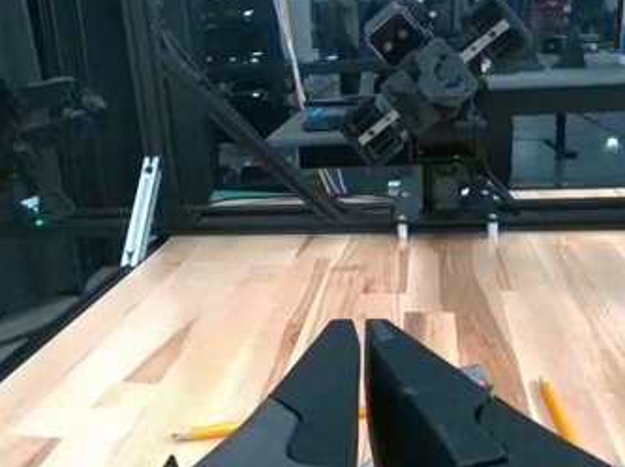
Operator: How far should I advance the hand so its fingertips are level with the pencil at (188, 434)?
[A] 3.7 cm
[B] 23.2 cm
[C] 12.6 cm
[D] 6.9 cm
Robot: [B]
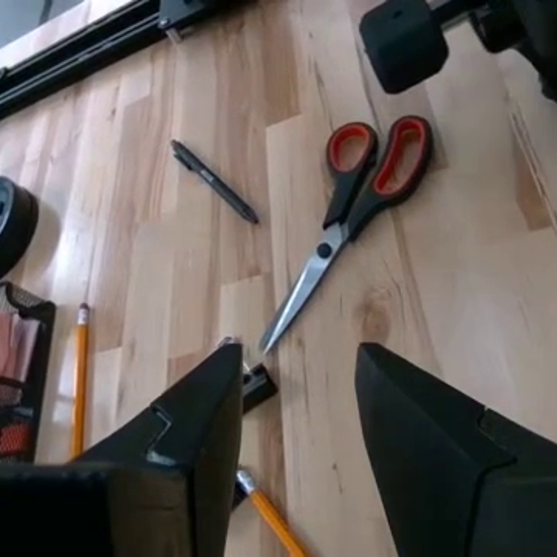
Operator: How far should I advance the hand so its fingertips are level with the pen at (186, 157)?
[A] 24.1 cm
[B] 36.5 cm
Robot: [B]
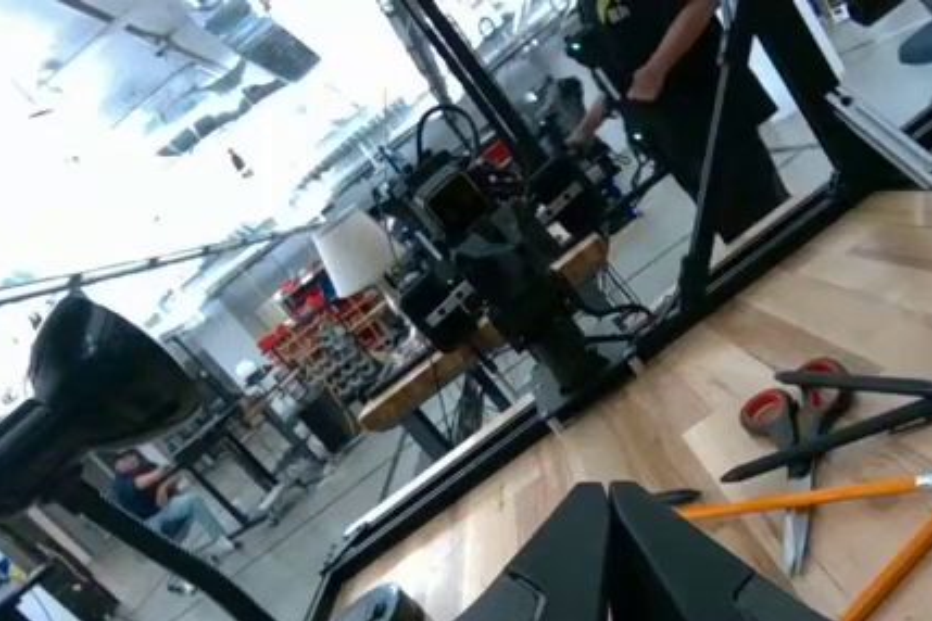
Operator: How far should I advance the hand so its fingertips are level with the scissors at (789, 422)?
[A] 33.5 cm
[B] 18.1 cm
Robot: [A]
